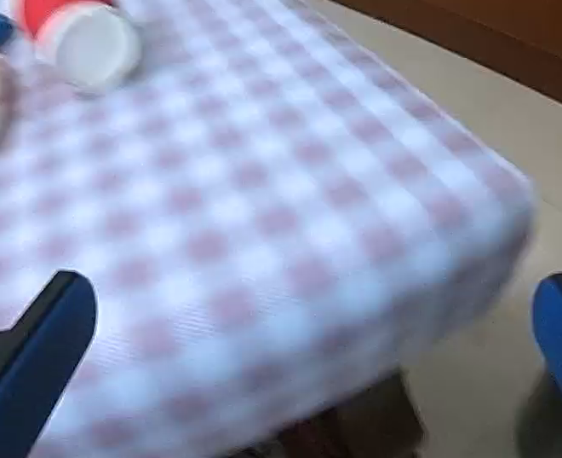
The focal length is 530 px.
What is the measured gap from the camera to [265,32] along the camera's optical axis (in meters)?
0.305

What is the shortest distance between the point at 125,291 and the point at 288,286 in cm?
6.0

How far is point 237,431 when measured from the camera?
21.1 cm

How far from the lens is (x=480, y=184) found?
0.659 ft

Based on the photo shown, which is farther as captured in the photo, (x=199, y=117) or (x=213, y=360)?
(x=199, y=117)

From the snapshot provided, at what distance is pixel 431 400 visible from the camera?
0.594 m

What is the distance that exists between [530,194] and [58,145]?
0.744 ft

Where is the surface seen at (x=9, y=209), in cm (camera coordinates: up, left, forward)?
(0.4, 12.7, 22.1)

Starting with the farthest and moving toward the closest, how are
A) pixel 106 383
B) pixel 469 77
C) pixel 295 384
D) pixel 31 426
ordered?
pixel 469 77 → pixel 295 384 → pixel 106 383 → pixel 31 426

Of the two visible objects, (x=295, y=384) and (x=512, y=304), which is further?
(x=512, y=304)

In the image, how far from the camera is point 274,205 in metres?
0.207

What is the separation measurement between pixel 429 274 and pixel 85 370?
12.8 centimetres

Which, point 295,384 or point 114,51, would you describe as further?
point 114,51

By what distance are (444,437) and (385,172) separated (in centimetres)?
46.7

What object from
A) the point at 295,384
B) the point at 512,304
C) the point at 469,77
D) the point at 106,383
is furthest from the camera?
the point at 469,77

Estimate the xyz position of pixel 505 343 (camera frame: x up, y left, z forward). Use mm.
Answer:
(-159, -287, 628)

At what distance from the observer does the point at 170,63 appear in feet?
0.955

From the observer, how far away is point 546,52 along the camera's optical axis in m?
0.889

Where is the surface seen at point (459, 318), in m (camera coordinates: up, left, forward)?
(-0.046, -0.086, 0.243)

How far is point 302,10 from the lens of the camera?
320 mm

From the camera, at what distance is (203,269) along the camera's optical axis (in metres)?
0.189

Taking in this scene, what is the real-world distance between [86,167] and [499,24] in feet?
3.160
